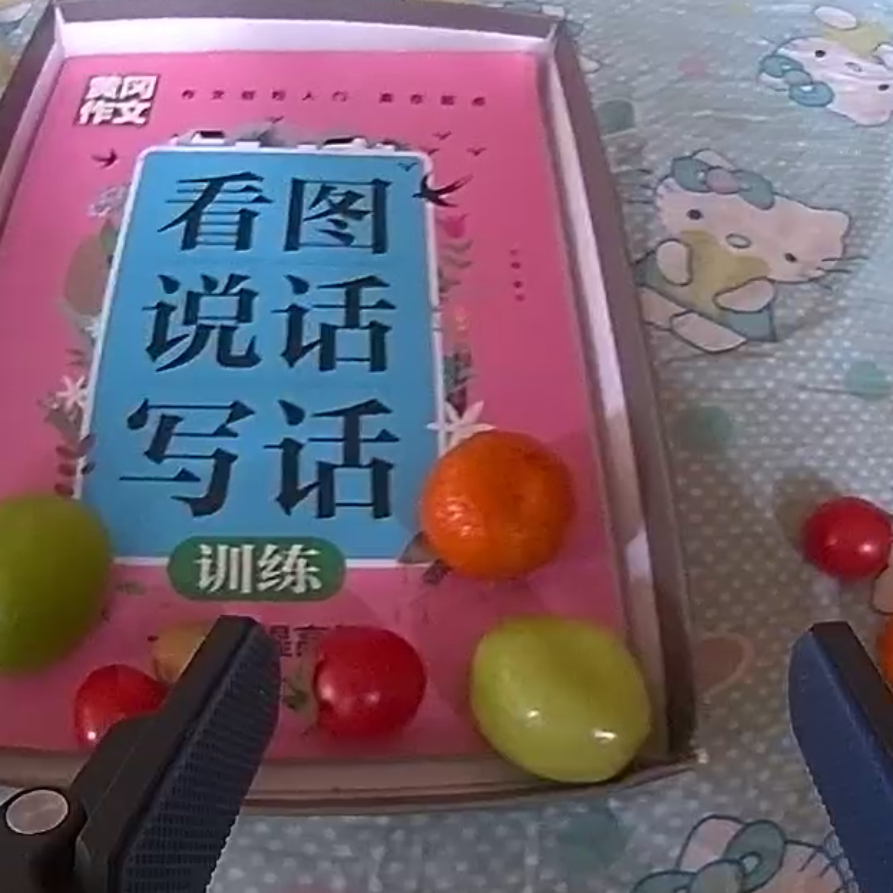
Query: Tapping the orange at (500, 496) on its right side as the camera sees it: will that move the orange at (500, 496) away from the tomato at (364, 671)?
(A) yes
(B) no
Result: B
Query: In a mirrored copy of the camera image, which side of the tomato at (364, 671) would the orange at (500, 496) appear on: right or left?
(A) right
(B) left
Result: B
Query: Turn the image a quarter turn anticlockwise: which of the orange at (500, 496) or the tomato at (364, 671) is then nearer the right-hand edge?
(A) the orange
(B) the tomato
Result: B
